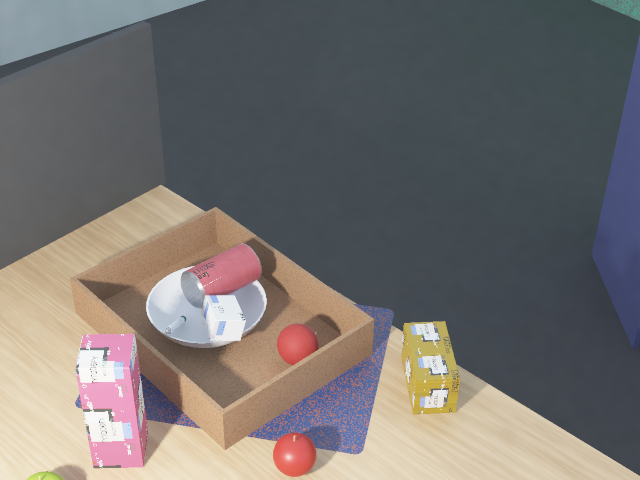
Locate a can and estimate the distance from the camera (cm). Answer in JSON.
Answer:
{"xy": [221, 274], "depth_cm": 165.2}

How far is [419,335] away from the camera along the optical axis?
5.234 feet

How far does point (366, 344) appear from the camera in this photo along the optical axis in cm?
164.1

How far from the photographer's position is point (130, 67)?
1847 millimetres

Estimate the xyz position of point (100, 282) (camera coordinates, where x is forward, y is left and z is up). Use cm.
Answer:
(173.2, 36.5, -7.1)

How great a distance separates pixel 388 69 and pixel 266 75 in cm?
45.9

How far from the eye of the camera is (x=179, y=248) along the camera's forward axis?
1827 millimetres

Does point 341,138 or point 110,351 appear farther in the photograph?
point 341,138

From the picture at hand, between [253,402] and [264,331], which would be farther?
[264,331]

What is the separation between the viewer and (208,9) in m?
4.295

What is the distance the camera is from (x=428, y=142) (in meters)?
3.502

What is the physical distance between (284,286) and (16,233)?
48.0 cm

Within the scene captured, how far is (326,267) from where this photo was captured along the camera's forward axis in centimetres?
296.8

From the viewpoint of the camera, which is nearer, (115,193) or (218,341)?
(218,341)

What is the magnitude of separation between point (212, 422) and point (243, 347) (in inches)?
7.82

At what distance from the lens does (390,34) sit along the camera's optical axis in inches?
162.76

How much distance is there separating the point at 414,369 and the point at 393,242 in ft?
5.051

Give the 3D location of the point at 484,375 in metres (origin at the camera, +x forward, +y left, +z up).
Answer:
(2.632, -0.416, -0.343)
